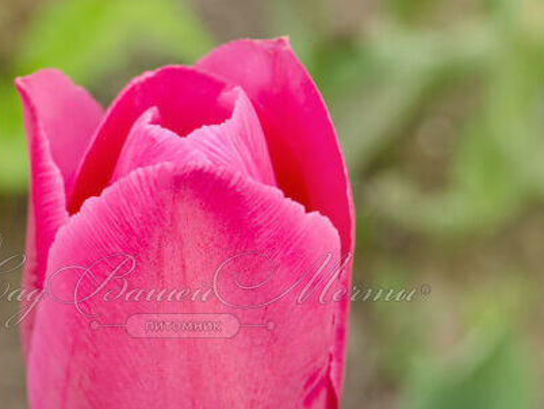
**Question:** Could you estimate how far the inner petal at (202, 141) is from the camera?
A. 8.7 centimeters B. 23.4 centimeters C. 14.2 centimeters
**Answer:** B

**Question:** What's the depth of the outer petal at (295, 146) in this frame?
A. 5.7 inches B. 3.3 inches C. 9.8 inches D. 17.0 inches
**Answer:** C

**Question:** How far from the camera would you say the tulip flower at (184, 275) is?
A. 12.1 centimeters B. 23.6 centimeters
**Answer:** B

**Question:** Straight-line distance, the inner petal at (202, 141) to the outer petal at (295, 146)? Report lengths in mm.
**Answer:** 21 millimeters

